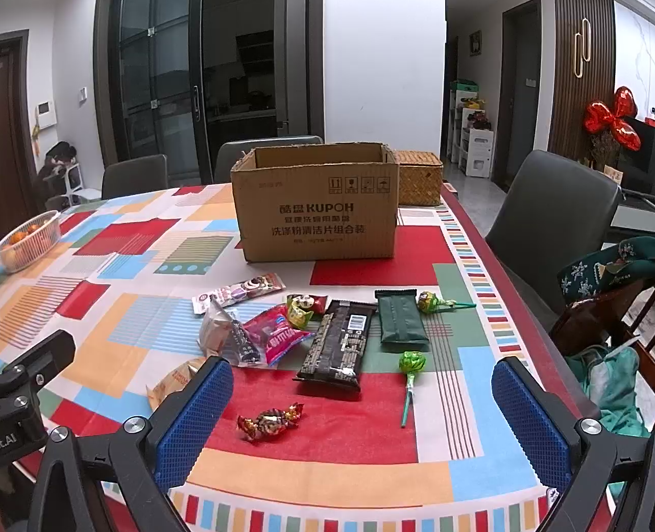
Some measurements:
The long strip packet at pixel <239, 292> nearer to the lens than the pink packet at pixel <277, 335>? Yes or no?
No

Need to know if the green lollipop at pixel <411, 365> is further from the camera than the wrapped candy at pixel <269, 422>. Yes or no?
Yes

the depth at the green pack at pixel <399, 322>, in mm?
337 millimetres

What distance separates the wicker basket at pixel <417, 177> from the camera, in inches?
24.7 inches

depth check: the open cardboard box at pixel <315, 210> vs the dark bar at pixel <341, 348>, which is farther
The open cardboard box

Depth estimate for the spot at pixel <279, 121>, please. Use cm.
173.4 centimetres

